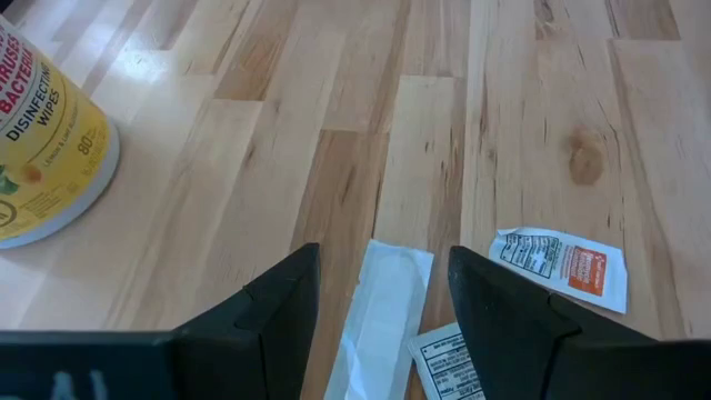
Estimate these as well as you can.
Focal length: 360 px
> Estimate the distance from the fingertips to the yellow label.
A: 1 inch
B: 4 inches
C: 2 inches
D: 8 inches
D: 8 inches
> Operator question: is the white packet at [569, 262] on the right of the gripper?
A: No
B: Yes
B: Yes
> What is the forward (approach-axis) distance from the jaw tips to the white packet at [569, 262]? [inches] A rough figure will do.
2 inches.
